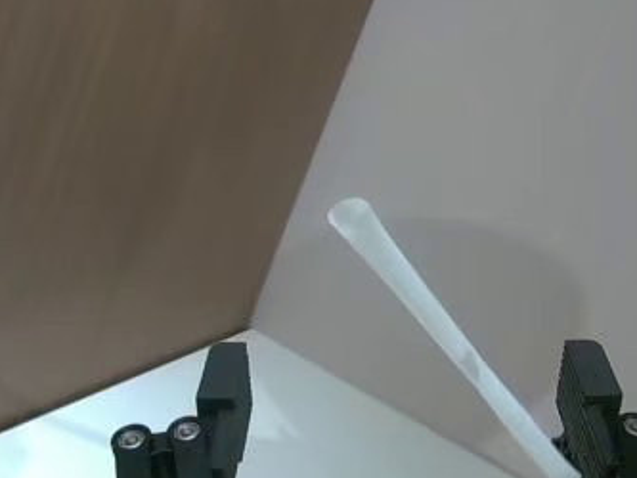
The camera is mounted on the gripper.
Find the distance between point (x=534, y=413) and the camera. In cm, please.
80.0 cm.
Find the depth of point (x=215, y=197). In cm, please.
71.3 cm.
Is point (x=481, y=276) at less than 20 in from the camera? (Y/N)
N.
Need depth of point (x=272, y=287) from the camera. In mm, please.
907 mm.
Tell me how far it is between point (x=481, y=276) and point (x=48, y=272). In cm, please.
44.1 cm.
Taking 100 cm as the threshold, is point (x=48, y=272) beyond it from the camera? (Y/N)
N.
